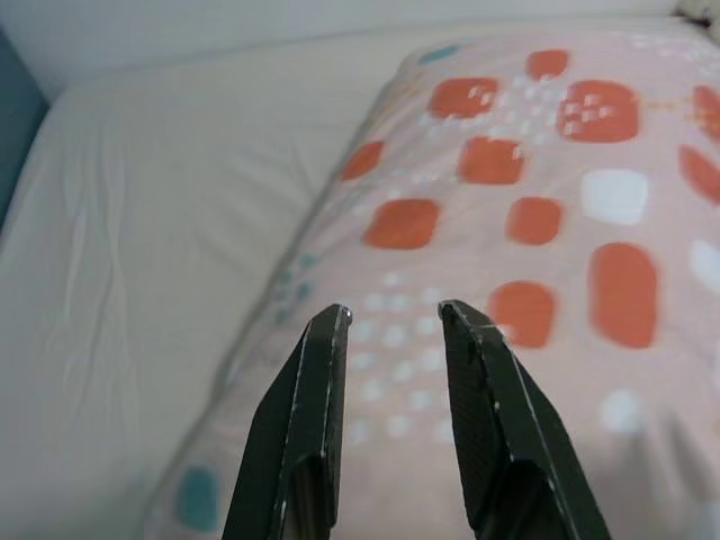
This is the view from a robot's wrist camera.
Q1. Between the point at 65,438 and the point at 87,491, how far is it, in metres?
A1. 0.060

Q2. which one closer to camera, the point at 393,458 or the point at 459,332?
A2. point at 459,332

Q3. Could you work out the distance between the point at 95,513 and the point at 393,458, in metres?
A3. 0.286

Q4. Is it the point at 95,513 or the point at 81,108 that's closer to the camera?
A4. point at 95,513

